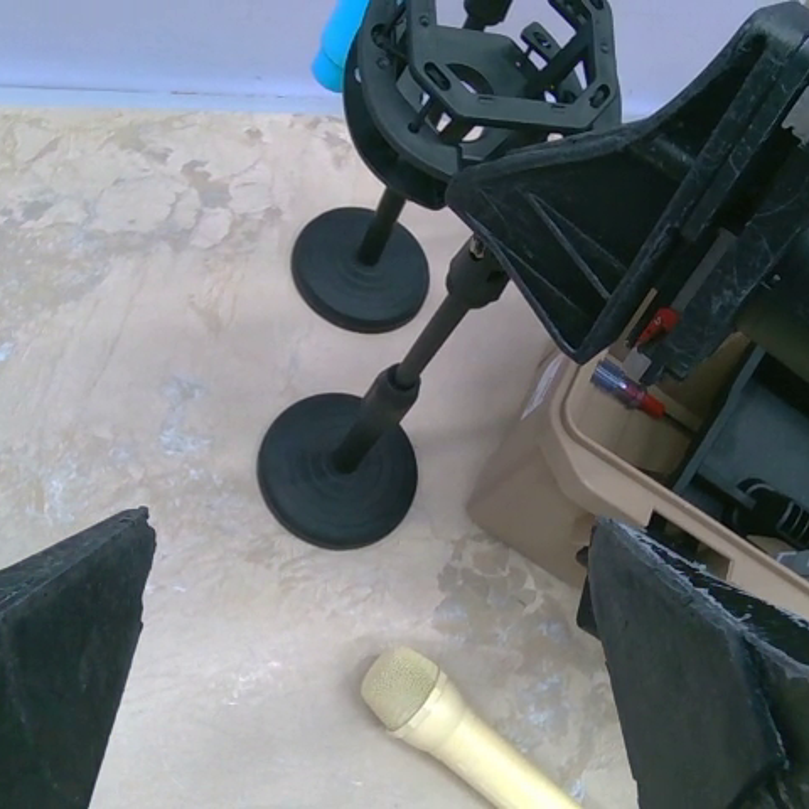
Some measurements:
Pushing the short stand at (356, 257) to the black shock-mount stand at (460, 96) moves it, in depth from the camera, closer
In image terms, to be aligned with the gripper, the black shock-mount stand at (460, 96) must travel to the left.
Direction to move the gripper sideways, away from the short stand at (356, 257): right.
